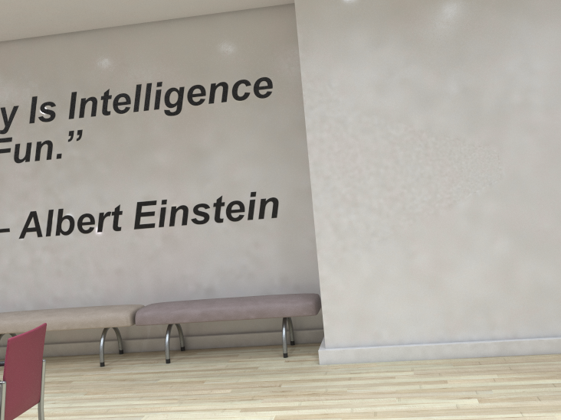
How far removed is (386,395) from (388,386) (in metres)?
0.23

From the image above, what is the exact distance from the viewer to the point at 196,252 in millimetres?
7251

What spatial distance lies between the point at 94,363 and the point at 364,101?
3797mm

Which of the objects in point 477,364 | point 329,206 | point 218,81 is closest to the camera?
point 477,364

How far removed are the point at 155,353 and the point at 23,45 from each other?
3675 mm

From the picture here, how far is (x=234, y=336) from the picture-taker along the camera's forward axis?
7.17m

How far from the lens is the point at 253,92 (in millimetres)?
7071

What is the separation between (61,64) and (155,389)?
12.2 feet

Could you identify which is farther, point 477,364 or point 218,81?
point 218,81

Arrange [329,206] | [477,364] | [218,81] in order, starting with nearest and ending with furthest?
[477,364], [329,206], [218,81]

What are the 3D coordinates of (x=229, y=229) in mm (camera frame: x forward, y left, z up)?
(7180, 537, -209)

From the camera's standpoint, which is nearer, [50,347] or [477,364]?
[477,364]

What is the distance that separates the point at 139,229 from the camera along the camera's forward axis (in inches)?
289

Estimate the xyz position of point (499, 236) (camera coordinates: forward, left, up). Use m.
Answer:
(5.93, -1.91, -0.23)

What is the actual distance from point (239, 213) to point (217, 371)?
5.55 feet

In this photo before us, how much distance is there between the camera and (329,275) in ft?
20.3

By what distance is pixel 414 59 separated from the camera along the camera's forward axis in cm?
597

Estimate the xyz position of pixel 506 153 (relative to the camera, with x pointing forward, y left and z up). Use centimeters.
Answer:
(589, -197, 49)

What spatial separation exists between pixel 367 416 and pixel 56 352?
4.11 meters

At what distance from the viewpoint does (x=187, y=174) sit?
7.23 meters

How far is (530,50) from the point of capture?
5.81 m

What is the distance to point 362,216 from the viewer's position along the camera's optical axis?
6108mm

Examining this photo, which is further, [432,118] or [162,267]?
[162,267]
